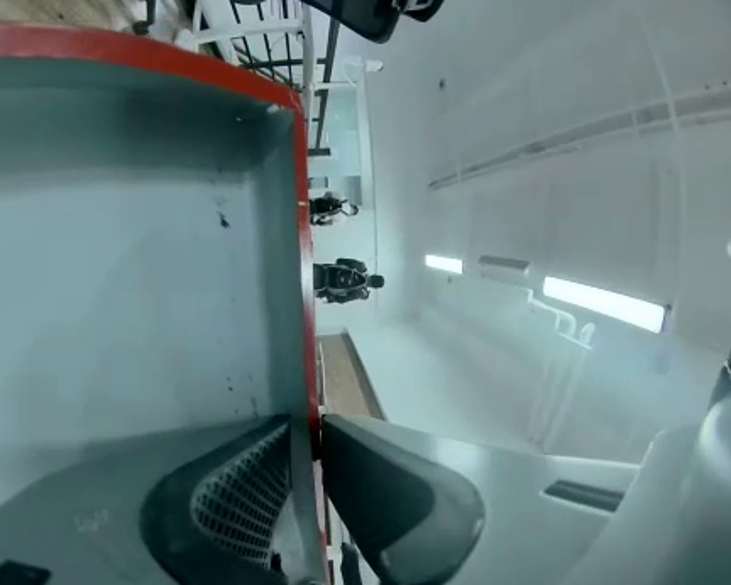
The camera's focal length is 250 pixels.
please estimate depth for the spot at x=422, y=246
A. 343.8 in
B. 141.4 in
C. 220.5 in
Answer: C. 220.5 in
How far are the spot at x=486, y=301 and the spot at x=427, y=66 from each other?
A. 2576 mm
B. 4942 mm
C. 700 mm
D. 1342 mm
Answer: B. 4942 mm
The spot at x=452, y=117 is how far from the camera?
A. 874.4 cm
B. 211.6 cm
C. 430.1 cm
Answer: C. 430.1 cm
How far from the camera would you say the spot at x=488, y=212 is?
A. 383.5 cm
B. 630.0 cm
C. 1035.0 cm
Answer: A. 383.5 cm
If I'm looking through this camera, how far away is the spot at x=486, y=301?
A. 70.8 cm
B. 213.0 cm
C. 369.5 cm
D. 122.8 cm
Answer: C. 369.5 cm
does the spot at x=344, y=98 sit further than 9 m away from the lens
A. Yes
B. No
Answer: B. No
